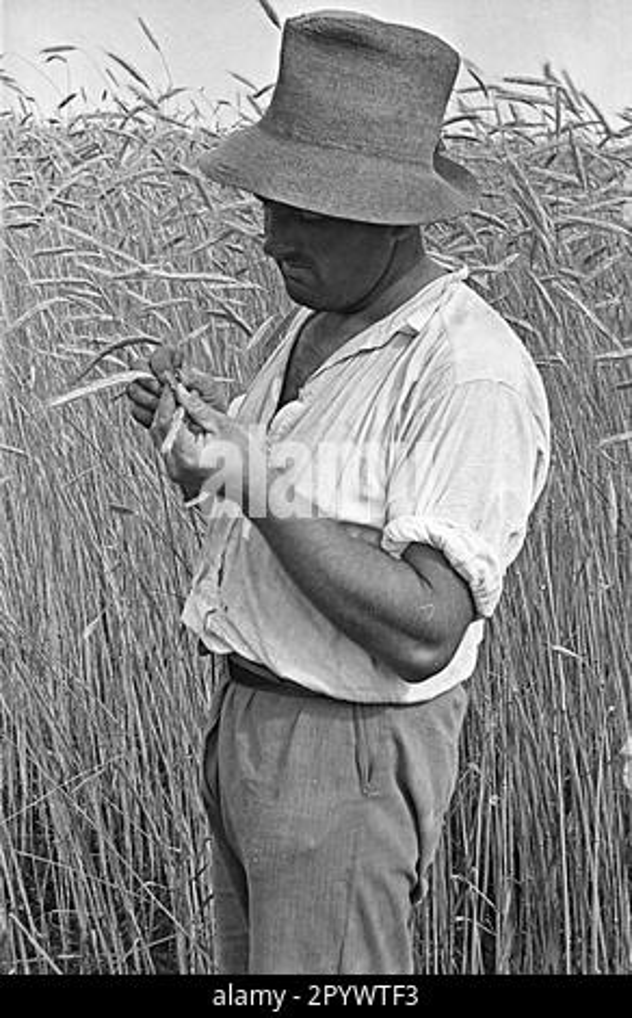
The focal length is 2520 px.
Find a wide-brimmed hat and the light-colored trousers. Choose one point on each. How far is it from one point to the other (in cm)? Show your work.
Wide-brimmed hat: at (353, 124), depth ≈ 283.8 cm
Light-colored trousers: at (323, 826), depth ≈ 286.1 cm
Offset in the image plane ≈ 79.3 cm
Depth offset = 286.1 - 283.8 = 2.3 cm
Distance = √(offset in the image plane² + depth offset²) = √(79.3² + 2.3²) = 79.3 cm
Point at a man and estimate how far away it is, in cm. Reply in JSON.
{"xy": [351, 505], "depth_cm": 281.2}
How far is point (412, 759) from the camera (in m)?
2.882
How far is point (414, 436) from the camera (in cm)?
276.2
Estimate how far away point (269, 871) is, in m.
2.887
